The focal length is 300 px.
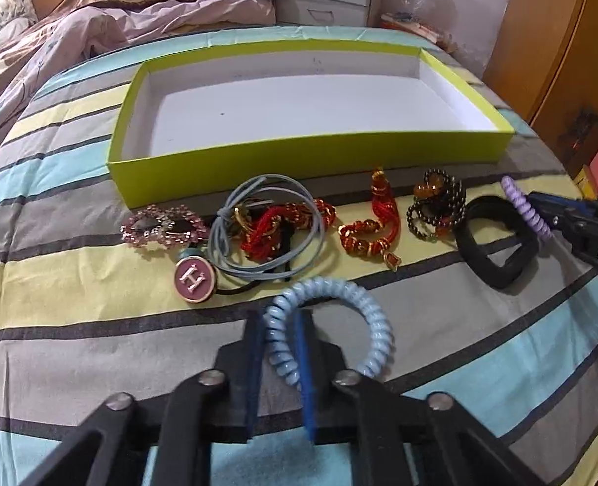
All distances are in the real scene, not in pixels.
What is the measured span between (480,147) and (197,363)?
0.741ft

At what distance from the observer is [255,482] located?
0.089 metres

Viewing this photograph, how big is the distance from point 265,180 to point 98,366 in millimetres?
121

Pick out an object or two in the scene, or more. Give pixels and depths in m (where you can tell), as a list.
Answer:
- pale blue coil tie [359, 305]
- dark bead bracelet [438, 206]
- lime-green box [304, 153]: 0.156 m
- jewelry [285, 226]: 0.152 m
- striped bedsheet [53, 290]: 0.121 m
- pink rhinestone brooch [161, 228]: 0.138 m

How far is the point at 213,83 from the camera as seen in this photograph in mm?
234

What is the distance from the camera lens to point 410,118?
0.226 metres

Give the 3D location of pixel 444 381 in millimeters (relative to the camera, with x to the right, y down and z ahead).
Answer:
(67, 63, 116)

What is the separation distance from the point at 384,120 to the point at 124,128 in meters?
0.190

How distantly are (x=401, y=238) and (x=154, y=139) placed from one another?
17.6 cm

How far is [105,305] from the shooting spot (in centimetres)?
12.2

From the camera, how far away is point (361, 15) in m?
0.919

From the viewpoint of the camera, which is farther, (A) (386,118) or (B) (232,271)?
(A) (386,118)

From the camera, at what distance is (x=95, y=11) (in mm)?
433

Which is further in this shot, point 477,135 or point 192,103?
point 192,103

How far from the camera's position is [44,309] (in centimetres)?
11.5

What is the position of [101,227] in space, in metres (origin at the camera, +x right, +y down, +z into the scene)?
(-0.112, -0.009, 0.146)

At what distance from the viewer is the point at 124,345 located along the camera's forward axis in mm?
114

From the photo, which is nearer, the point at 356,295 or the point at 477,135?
the point at 356,295
